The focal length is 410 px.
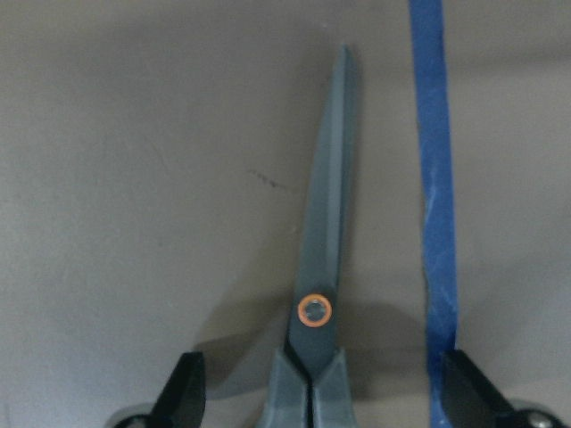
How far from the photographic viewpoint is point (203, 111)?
13.0cm

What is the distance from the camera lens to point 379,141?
131mm

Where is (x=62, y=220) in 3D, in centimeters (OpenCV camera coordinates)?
(-7.5, 0.2, 13.5)

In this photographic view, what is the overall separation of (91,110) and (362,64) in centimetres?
8.6

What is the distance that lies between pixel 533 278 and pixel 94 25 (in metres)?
0.163

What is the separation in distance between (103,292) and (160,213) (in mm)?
34

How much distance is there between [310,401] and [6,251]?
0.112 m

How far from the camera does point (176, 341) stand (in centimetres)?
14.2

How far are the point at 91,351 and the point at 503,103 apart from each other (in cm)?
16.0

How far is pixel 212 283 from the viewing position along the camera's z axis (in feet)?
0.456

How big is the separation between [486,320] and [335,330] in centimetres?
5.3

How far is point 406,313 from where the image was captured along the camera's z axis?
141 mm

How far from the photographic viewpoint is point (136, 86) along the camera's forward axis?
0.128 meters

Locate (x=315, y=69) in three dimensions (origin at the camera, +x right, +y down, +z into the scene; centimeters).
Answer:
(0.8, -4.4, 12.8)

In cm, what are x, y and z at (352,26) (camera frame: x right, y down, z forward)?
(1.9, -5.7, 12.6)

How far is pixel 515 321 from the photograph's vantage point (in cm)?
14.1

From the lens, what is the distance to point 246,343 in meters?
0.142

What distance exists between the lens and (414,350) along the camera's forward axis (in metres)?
0.143
